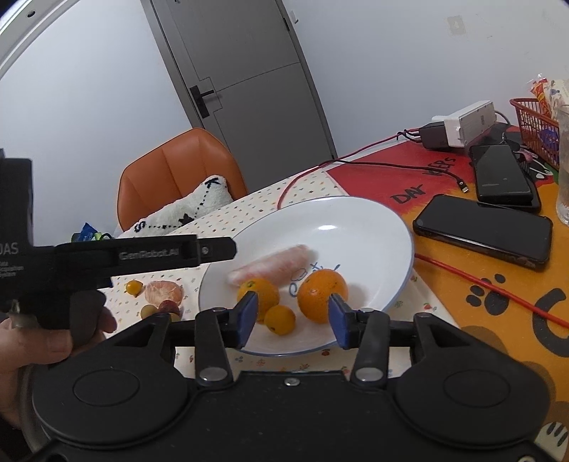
Q1. The small kumquat: how wide?
(A) 0.03 meters
(B) 0.04 meters
A1. A

Q2. If I drew a straight line from the charger block @ (462, 124) to the peeled pink citrus segment @ (274, 265), how long would it be?
(A) 0.73 meters
(B) 0.36 meters
A2. B

Q3. From where this photo was taken, how far away is the white plate?
(A) 0.26 meters
(B) 0.57 meters
(C) 1.23 meters
(D) 0.12 meters
A3. A

Q4. Please tell me whether the peeled pink citrus segment or the small kumquat is farther from the camera.
(A) the small kumquat
(B) the peeled pink citrus segment
A4. B

